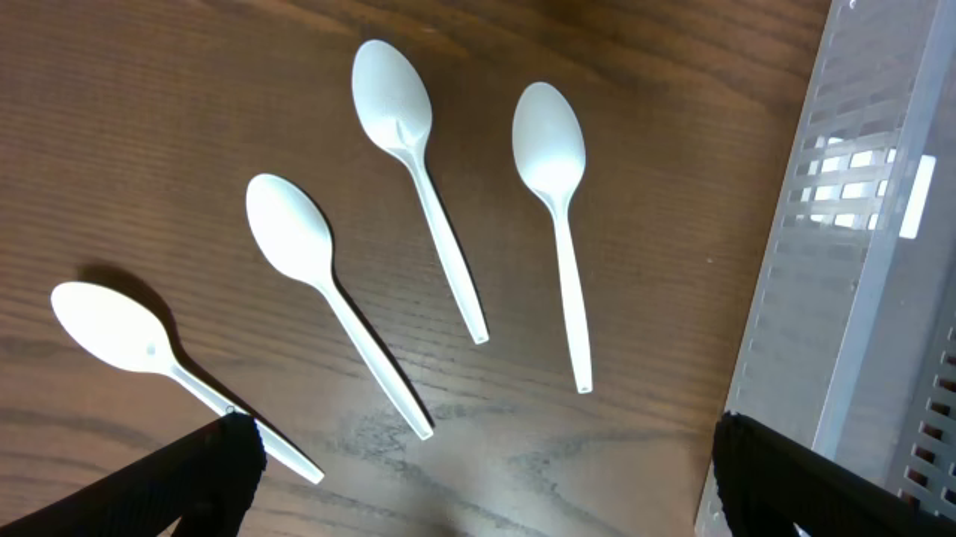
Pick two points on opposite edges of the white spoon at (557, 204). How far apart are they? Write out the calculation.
True size ≈ 17.0 cm
Edge pixels: (537, 82), (589, 391)
Size in the image = √((589 − 537)² + (391 − 82)²) = 313 px
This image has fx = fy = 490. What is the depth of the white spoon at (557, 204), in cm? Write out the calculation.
Distance = focal length × true size / size in the image = 490 × 17.0 / 313 = 26.6 cm
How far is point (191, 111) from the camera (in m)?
0.25
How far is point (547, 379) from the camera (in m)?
0.27
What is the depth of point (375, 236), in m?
0.26
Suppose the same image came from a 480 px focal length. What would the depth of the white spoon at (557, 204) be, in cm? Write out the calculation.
Distance = focal length × true size / size in the image = 480 × 17.0 / 313 = 26.1 cm
